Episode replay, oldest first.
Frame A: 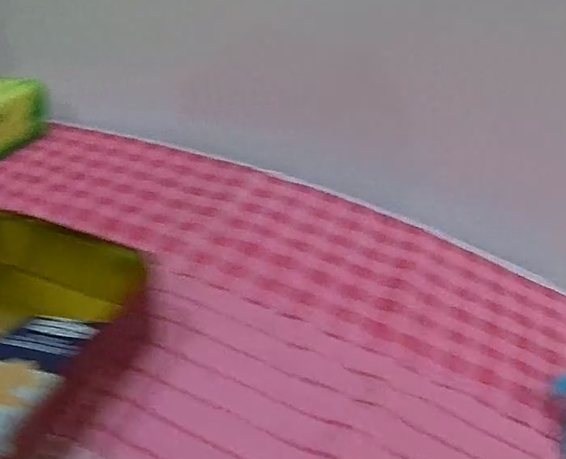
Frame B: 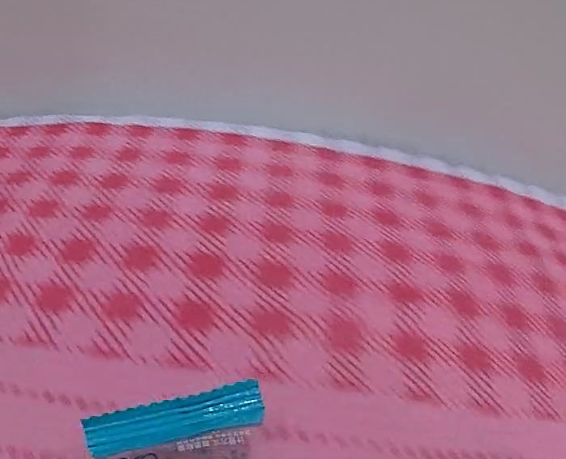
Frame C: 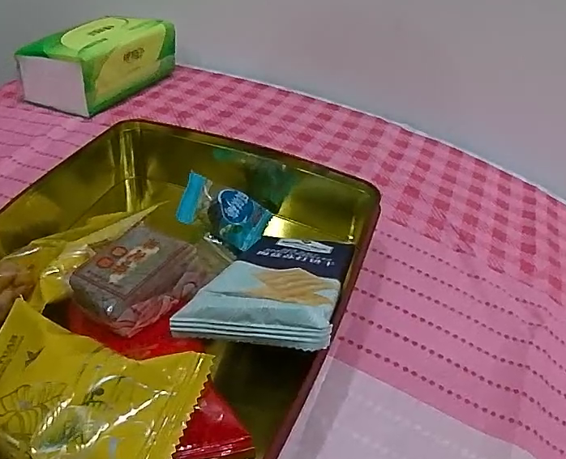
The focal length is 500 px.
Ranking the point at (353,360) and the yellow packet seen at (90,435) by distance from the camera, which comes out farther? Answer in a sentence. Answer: Of the point at (353,360) and the yellow packet seen at (90,435), the camera is farther from the point at (353,360).
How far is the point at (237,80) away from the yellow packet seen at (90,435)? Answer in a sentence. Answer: Between the point at (237,80) and the yellow packet seen at (90,435), the distance is 44.3 centimeters.
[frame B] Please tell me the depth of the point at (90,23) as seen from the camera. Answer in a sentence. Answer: From the look of it, the point at (90,23) is 25.3 centimeters from the camera.
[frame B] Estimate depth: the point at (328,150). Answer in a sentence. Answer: In camera coordinates, the point at (328,150) has a depth of 27.9 centimeters.
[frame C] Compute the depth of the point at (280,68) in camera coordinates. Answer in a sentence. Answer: The camera is separated from the point at (280,68) by 51.1 centimeters.
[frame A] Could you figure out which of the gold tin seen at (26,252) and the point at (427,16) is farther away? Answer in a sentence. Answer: Of the two, the gold tin seen at (26,252) and the point at (427,16), the farther is the point at (427,16).
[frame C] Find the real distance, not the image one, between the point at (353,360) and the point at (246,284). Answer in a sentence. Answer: As the crow flies, the point at (353,360) to the point at (246,284) is 7.9 centimeters.
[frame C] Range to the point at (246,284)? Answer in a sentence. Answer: Seen from the camera, the point at (246,284) lies at a depth of 20.9 centimeters.
